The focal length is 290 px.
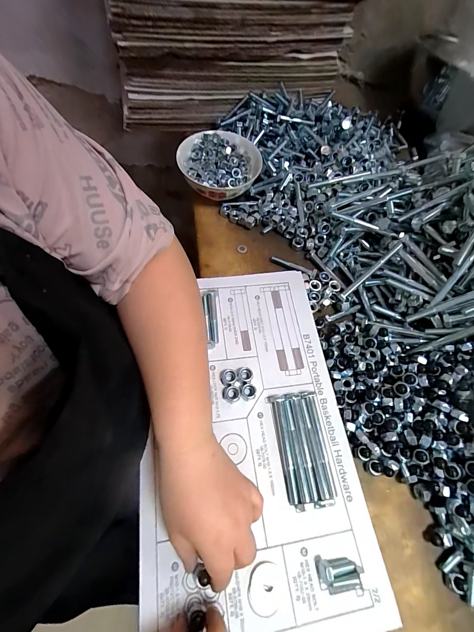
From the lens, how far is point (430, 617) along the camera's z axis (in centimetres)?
27.8

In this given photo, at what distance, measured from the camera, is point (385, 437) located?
1.086 ft

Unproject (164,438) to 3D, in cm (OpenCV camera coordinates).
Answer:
(-5.7, 9.8, 23.5)

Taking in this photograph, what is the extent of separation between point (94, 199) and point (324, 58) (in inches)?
22.57

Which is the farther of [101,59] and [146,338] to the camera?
[101,59]

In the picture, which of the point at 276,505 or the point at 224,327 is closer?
the point at 276,505

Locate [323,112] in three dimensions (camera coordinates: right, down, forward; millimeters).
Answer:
(156, -368, 533)

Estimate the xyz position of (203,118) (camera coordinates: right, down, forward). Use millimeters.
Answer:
(-61, -359, 536)

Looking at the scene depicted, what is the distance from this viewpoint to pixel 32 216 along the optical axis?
0.571 ft

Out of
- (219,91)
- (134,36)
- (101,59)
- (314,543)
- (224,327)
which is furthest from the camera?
(101,59)

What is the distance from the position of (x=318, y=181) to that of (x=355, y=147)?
0.371ft

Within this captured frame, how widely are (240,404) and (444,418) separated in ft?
0.74

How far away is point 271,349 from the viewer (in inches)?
14.64

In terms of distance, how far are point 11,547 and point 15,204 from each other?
18.9cm

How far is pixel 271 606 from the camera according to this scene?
257mm

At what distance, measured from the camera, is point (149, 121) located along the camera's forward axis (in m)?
0.54

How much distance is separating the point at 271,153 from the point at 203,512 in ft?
1.75

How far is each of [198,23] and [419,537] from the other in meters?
0.71

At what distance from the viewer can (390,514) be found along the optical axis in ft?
1.04

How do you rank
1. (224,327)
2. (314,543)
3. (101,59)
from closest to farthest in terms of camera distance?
(314,543) < (224,327) < (101,59)

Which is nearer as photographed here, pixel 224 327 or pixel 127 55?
pixel 224 327

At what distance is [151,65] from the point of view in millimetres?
469

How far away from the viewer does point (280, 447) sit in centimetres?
31.9
